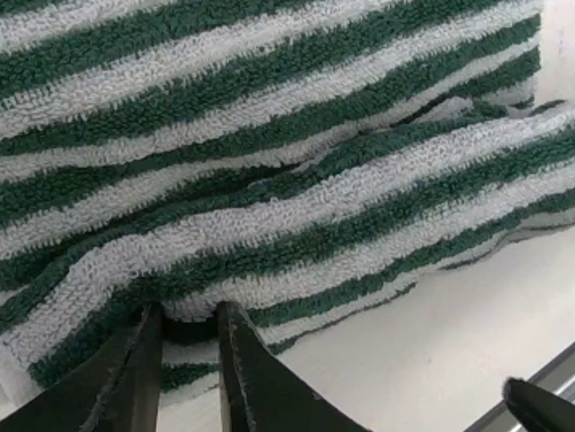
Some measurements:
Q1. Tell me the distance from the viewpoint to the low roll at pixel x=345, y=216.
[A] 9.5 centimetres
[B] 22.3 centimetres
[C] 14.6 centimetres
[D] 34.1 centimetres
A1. [C] 14.6 centimetres

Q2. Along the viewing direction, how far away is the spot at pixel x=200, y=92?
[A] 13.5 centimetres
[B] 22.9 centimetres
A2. [A] 13.5 centimetres

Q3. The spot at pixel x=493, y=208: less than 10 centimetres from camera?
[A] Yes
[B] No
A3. [B] No

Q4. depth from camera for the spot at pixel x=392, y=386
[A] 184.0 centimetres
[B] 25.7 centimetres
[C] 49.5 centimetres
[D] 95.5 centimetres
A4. [B] 25.7 centimetres

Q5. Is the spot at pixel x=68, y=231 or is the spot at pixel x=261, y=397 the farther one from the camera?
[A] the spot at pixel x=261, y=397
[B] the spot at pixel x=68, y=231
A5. [B] the spot at pixel x=68, y=231

